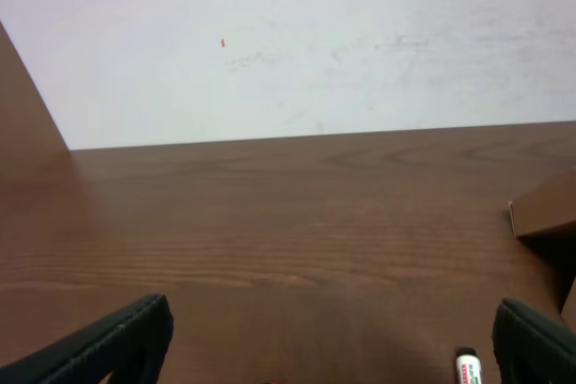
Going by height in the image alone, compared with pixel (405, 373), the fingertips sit higher.
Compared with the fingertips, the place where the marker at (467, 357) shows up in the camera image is lower.
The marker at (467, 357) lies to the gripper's right.
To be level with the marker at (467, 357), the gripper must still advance 94 millimeters.
